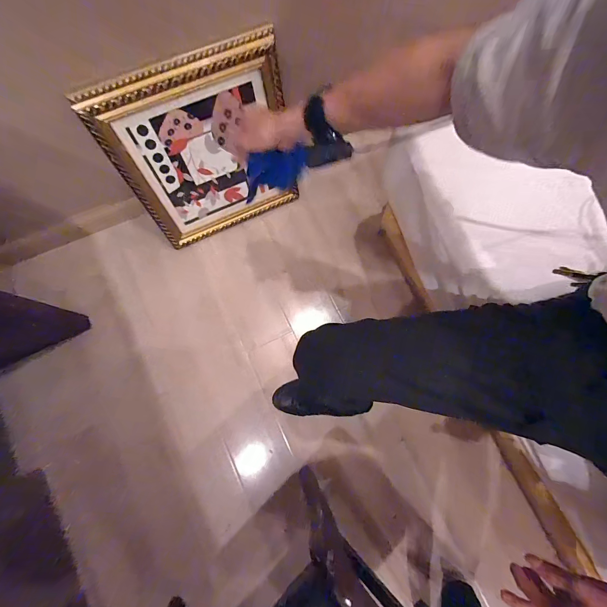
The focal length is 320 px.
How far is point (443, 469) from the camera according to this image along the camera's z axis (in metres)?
0.876

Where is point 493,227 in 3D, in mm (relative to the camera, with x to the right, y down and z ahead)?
(304, -121, 504)

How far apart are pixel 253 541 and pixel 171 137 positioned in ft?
3.340

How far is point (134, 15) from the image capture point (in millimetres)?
721

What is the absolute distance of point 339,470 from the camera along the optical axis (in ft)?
2.839

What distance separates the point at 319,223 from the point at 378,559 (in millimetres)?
970

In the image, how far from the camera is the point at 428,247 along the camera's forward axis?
620 millimetres

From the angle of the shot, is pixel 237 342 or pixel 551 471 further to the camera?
pixel 237 342

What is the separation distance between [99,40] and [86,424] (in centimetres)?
101.6

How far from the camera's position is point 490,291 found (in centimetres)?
50.3

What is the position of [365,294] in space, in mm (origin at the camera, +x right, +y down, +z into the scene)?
(196, -28, 996)

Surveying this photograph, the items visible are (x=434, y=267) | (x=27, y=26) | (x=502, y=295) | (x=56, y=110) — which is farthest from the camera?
(x=56, y=110)

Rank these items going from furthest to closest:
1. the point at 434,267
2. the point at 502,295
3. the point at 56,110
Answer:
the point at 56,110, the point at 434,267, the point at 502,295

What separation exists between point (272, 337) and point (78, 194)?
714 mm

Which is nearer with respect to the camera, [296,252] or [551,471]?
[551,471]

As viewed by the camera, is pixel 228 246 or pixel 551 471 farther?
pixel 228 246

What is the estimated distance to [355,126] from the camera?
446 millimetres

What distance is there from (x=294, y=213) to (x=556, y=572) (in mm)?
961

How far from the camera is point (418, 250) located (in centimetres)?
66.6

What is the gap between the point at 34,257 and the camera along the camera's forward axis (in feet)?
3.047

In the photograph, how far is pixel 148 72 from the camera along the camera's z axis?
0.630 metres

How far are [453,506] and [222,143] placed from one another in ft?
3.703

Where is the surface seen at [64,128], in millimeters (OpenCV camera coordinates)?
(-647, -474, 852)
